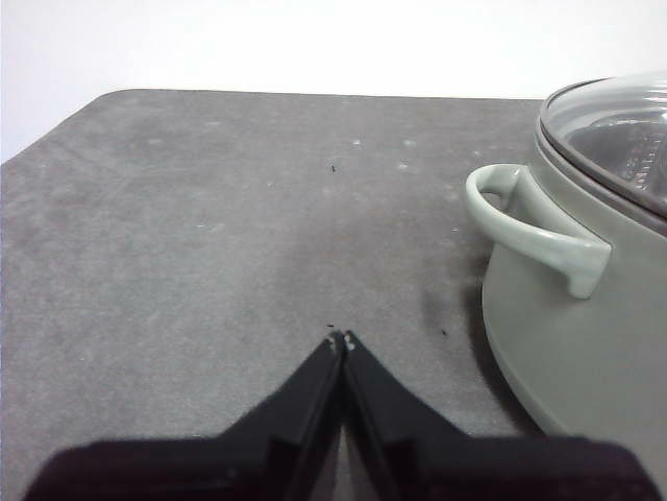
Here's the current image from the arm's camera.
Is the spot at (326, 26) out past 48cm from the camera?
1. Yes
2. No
1.
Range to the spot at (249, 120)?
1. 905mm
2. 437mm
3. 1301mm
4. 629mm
4.
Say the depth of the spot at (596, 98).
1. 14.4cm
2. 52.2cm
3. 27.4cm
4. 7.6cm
3.
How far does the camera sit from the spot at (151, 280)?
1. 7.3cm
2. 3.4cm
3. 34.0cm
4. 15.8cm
3.
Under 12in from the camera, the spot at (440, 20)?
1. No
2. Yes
1.
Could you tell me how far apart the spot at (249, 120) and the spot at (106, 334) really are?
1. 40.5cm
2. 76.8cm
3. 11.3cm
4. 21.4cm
1.
